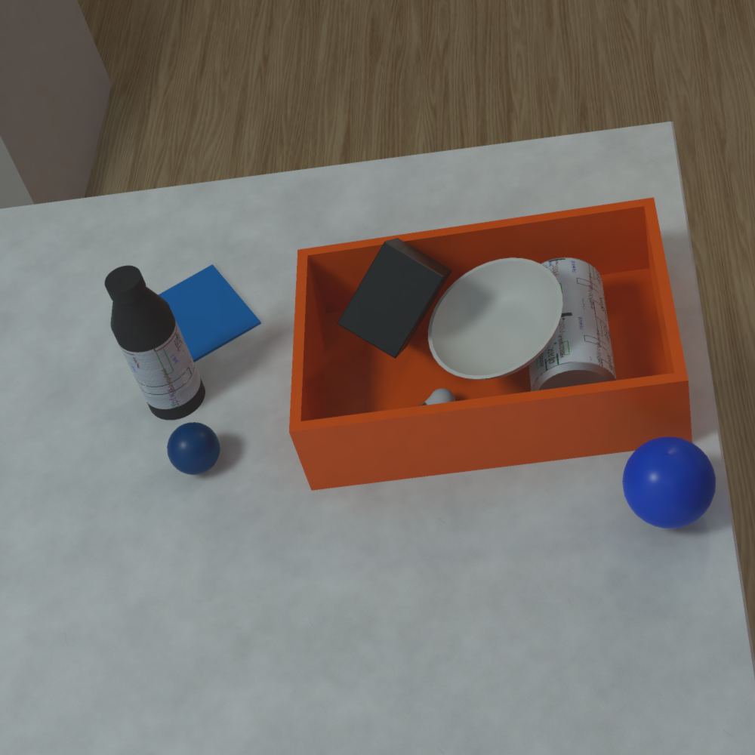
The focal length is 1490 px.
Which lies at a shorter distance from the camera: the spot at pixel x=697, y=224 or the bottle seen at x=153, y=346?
the bottle seen at x=153, y=346

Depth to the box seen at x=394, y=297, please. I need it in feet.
3.8 ft

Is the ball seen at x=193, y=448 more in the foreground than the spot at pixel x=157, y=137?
yep

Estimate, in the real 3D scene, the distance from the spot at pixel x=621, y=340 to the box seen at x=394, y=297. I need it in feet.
0.7 ft

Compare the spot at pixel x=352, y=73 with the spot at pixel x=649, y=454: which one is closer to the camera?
the spot at pixel x=649, y=454

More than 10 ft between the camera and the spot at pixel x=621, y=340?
nope

